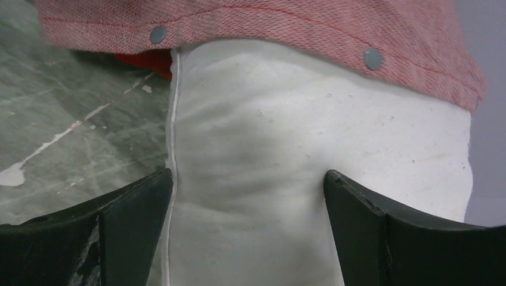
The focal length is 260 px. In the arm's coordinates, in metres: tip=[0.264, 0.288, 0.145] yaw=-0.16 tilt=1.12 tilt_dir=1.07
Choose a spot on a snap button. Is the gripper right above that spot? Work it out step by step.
Snap button: at (373, 56)
Where the gripper would land: (247, 174)
Offset right in the image ≈ 0.054 m
Offset up in the image ≈ 0.067 m
Image right, in the arm's axes = (cos(yaw), sin(yaw)) = (cos(-0.16), sin(-0.16)) = (0.987, -0.159)
Image up, in the arm's axes = (-sin(yaw), cos(yaw)) = (0.159, 0.987)
Move = offset right × image right + offset up × image up = 0.054 × (0.987, -0.159) + 0.067 × (0.159, 0.987) = (0.064, 0.058) m
New position = tip + move = (0.264, 0.288) + (0.064, 0.058) = (0.328, 0.346) m
Distance to move = √(0.064² + 0.058²) = 0.086 m
Lined up (within 0.02 m)? 0.086 ≥ 0.02, so no
